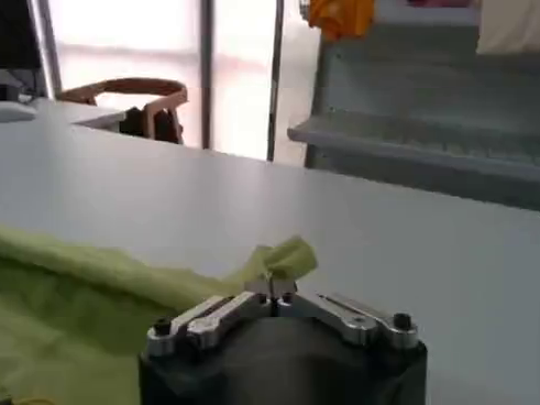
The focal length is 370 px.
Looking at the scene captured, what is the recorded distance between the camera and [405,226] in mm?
463

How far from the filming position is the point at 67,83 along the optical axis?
7.820 ft

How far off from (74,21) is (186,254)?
7.941 feet

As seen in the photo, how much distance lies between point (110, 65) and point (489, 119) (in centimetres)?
203.6

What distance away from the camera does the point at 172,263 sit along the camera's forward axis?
0.357 m

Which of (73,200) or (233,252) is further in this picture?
(73,200)

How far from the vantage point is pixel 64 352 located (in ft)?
0.788

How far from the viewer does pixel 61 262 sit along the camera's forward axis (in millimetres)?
275

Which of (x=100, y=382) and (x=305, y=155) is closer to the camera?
(x=100, y=382)

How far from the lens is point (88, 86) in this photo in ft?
6.150

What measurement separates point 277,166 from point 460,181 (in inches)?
38.84

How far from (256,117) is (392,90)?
0.730 metres

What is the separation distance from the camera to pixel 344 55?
55.03 inches

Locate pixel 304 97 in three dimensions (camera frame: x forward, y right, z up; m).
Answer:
(1.704, 0.156, 0.486)

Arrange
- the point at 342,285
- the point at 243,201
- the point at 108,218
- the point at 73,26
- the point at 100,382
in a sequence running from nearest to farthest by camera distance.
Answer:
the point at 100,382, the point at 342,285, the point at 108,218, the point at 243,201, the point at 73,26

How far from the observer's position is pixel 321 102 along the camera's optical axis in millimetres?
1491

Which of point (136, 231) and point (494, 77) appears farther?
point (494, 77)

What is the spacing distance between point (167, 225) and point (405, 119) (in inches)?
47.04

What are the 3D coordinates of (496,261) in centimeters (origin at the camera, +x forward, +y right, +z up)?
(39.8, 24.6, -6.4)

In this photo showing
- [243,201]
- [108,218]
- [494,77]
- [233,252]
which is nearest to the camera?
[233,252]

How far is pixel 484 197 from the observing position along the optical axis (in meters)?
1.343

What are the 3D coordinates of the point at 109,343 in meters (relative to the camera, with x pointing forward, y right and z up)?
(0.248, -0.112, -0.098)

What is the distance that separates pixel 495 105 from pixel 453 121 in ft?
0.443
